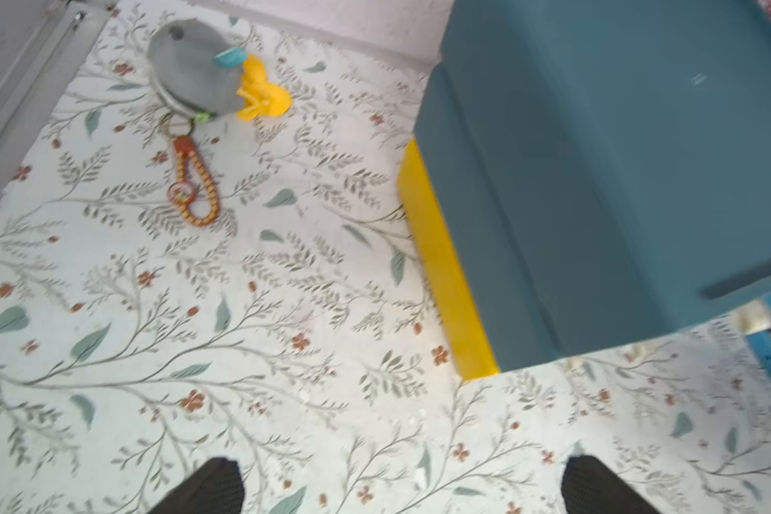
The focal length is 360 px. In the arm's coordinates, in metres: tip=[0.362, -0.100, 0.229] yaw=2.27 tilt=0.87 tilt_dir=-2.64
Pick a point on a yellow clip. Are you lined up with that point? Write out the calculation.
Yellow clip: pixel (270, 101)
Spot straight below the gripper: (352, 441)
Offset right in the picture ≈ -0.102 m
Offset up in the picture ≈ 0.307 m
Picture right, in the arm's axes = (cos(yaw), sin(yaw)) = (cos(2.27), sin(2.27)) = (-0.644, 0.765)
Picture up, in the arm's axes = (-sin(yaw), cos(yaw)) = (-0.765, -0.644)
Move = offset right × picture right + offset up × picture up = -0.102 × (-0.644, 0.765) + 0.307 × (-0.765, -0.644) = (-0.169, -0.276) m
New position = tip + move = (0.362, -0.100) + (-0.169, -0.276) = (0.193, -0.376) m
Distance to move = √((-0.169)² + (-0.276)²) = 0.324 m
Lined up (within 0.02 m)? 0.324 ≥ 0.02, so no
